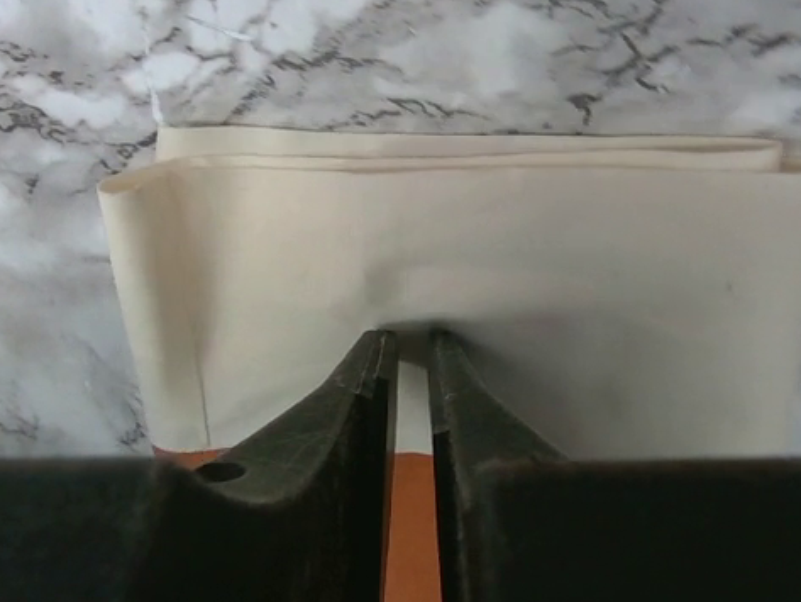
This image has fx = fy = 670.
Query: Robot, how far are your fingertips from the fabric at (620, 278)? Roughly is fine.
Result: Approximately 2 inches
